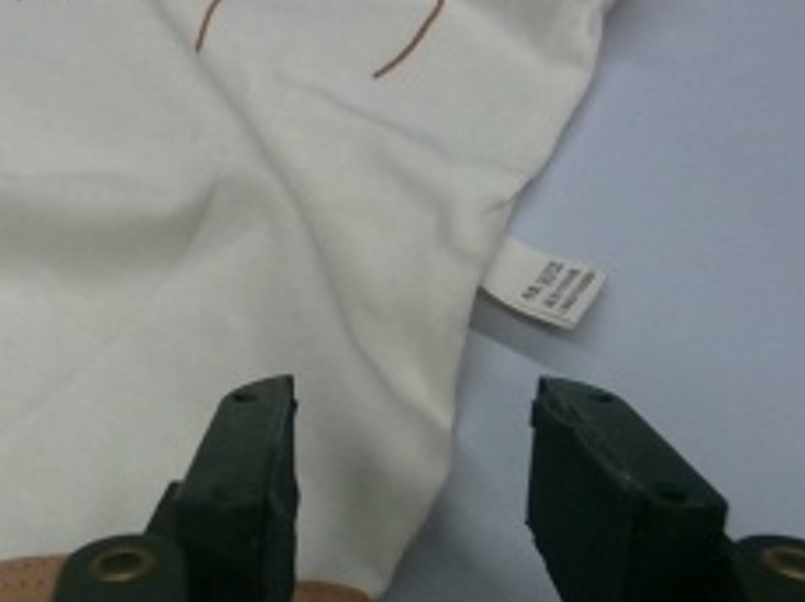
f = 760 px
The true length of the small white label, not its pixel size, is 2.1cm.
